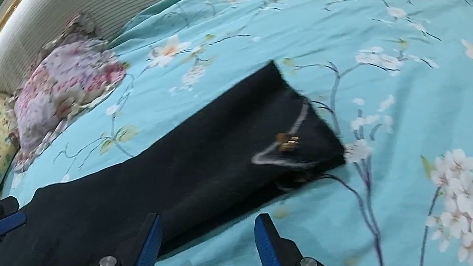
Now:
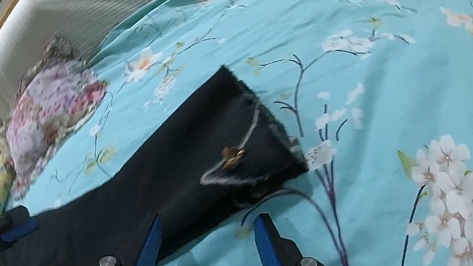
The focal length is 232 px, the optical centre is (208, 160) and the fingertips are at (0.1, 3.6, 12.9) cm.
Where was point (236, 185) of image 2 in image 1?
[291, 167]
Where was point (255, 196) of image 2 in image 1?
[299, 181]
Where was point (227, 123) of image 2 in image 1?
[270, 115]
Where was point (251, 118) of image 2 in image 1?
[299, 112]
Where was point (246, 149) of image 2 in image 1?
[299, 136]
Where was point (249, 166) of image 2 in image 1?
[303, 151]
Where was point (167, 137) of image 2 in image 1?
[208, 121]
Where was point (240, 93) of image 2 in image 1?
[285, 88]
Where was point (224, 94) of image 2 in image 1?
[267, 88]
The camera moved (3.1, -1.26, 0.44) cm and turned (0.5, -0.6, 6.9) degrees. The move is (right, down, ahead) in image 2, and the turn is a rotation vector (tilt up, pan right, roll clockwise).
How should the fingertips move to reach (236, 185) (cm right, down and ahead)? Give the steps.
In image 1: (291, 167)
Lens distortion: small
Without the rotation = (291, 167) rotated by (-0.5, 0.6, -6.9) degrees = (294, 159)
Shift in x = 294 - 236 = 58 px
Pixels from centre = 294 - 208 = 86 px
Depth = (focal length * move right - pixels from centre * move ahead) / shift = (232 * 3.1 - 86 * 0.44) / 58 = (719.2 - 37.84) / 58 = 681.36 / 58 = 11.7 cm
Right of the camera = (x - centre x) * depth / focal length = (236 - 208) * 11.7 / 232 = 1.4 cm
Down from the camera = (y - centre y) * depth / focal length = (185 - 160) * 11.7 / 232 = 1.3 cm
Offset = (right, down, depth) - fingertips = (1.4, 1.3, 11.7) - (0.1, 3.6, 12.9) = (1.3, -2.3, -1.2) cm
Between the fingers? no
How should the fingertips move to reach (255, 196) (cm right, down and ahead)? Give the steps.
In image 1: (299, 181)
Lens distortion: too large to triangulate
Depth ≈ 12.8 cm
Right of the camera = (x - centre x) * depth / focal length = (255 - 208) * 12.8 / 232 = 2.6 cm
Down from the camera = (y - centre y) * depth / focal length = (196 - 160) * 12.8 / 232 = 2.0 cm
Offset = (right, down, depth) - fingertips = (2.6, 2.0, 12.8) - (0.1, 3.6, 12.9) = (2.5, -1.6, -0.1) cm
Between the fingers? maybe
